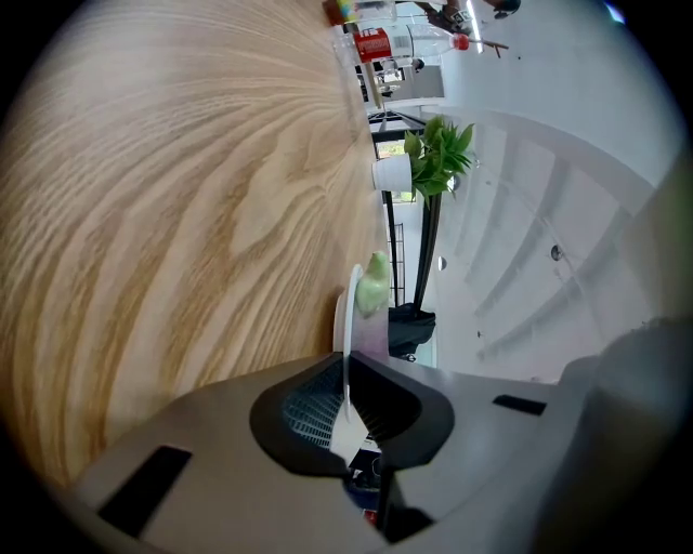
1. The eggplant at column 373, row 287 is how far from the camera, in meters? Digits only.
0.122
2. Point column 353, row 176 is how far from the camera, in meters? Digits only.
0.208
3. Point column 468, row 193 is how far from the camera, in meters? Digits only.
3.814
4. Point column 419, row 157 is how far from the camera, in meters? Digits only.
0.313
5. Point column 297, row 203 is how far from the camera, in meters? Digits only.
0.091
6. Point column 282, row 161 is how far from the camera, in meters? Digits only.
0.074
